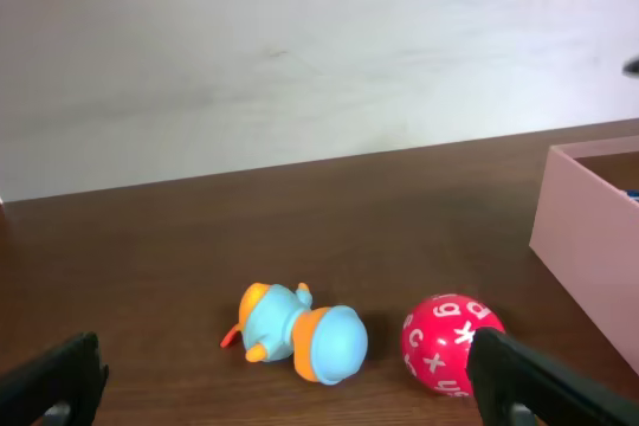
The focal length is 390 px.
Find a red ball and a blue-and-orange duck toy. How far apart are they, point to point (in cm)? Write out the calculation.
Red ball: pixel (443, 323), depth ≈ 23.7 cm
Blue-and-orange duck toy: pixel (321, 335), depth ≈ 25.3 cm
Difference in the image plane ≈ 7.5 cm
Depth difference = 25.3 − 23.7 = 1.6 cm
Straight-line distance = √(difference in the image plane² + depth difference²) = √(7.5² + 1.6²) = 7.7 cm
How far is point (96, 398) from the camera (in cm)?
9.2
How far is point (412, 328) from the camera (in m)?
0.25
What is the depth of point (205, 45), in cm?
54.3
